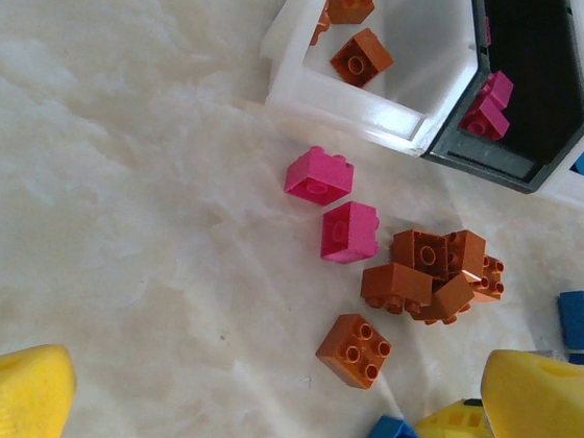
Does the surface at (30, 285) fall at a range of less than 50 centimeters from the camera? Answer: yes
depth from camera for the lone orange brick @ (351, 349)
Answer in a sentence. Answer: I'd estimate 24 centimeters.
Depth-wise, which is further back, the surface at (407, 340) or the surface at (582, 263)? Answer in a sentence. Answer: It would be the surface at (582, 263).
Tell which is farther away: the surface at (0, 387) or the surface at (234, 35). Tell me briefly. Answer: The surface at (234, 35), I'd say.
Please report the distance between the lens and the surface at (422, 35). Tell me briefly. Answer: Estimated at 30 centimeters.
